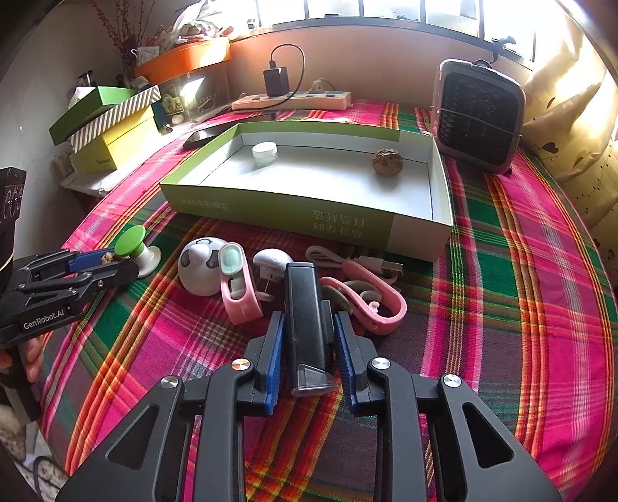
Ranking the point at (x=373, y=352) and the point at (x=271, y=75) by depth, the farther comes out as the point at (x=271, y=75).
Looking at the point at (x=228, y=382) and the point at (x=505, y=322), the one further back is the point at (x=505, y=322).
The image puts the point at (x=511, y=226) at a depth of 16.4 centimeters.
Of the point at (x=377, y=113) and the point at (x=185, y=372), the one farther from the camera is the point at (x=377, y=113).
